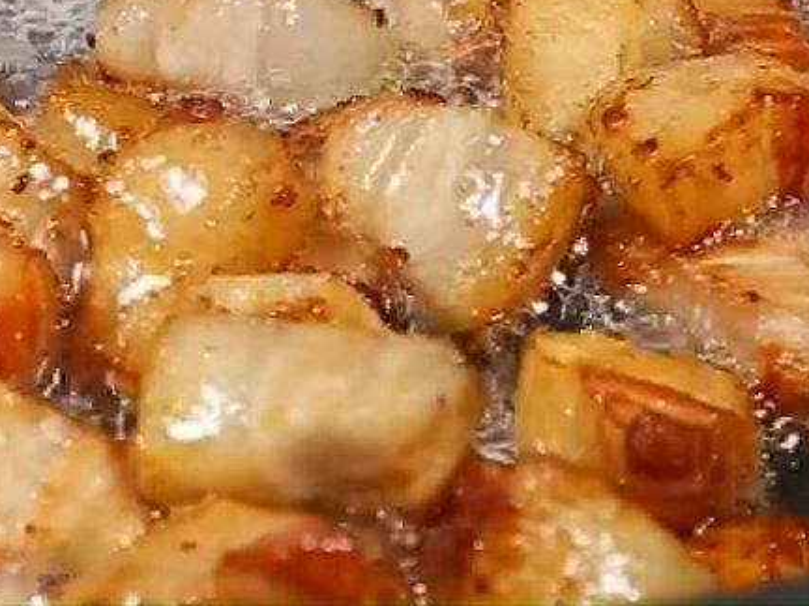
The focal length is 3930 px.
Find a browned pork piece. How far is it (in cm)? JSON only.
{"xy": [300, 412], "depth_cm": 24.3}
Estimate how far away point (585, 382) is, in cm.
25.2
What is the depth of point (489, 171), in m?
0.271
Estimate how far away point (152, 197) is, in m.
0.266
